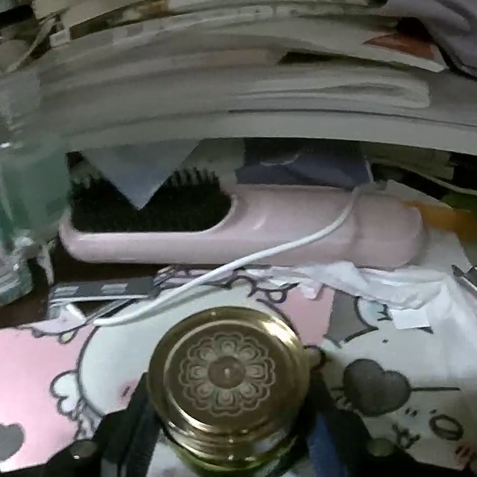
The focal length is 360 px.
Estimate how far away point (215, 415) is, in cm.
8.6
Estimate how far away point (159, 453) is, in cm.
12.3
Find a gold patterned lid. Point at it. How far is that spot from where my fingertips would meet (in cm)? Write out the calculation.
Where the fingertips would meet: at (235, 386), depth ~ 12.9 cm
Gold patterned lid: at (227, 373), depth ~ 9.3 cm
Forward = object depth - fingertip depth = 9.3 - 12.9 = -3.6 cm
Right of the fingertips ~ -0.2 cm
Down from the fingertips ~ -1.4 cm
Straight-line distance = sqrt(forward**2 + right**2 + down**2) = sqrt((-3.6)**2 + (-0.2)**2 + (-1.4)**2) = 3.9 cm
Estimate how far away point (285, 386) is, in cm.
8.9
